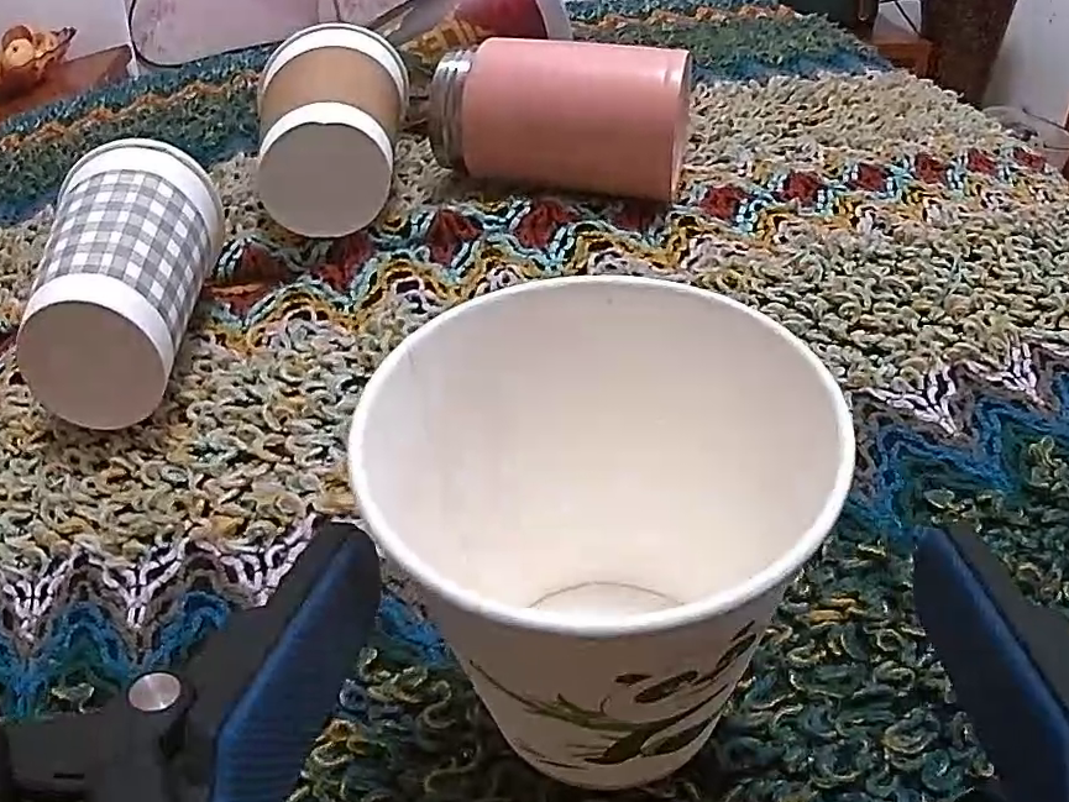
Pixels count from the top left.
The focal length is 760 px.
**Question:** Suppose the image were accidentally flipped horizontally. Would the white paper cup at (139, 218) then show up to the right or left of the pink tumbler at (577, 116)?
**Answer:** right

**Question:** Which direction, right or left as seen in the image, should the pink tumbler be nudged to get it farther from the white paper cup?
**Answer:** right

